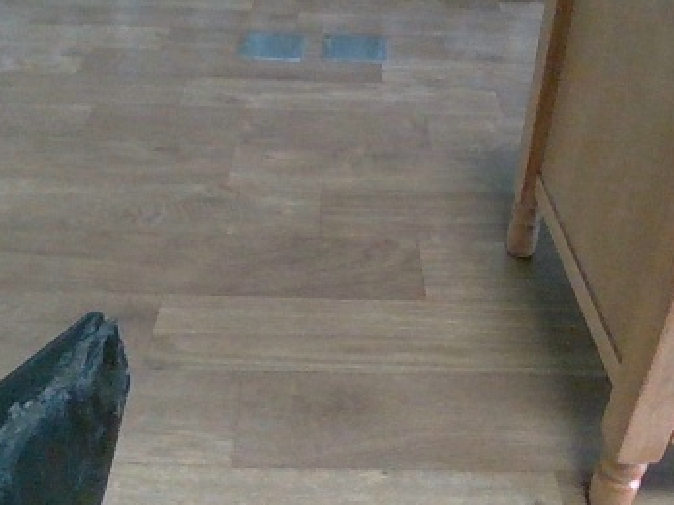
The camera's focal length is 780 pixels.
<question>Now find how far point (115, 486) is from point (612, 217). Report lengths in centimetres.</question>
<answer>50.9</answer>
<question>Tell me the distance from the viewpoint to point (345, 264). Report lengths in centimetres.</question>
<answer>99.7</answer>
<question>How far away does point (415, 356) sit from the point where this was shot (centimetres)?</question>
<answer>86.6</answer>
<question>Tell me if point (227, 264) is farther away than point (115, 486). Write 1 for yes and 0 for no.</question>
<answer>1</answer>
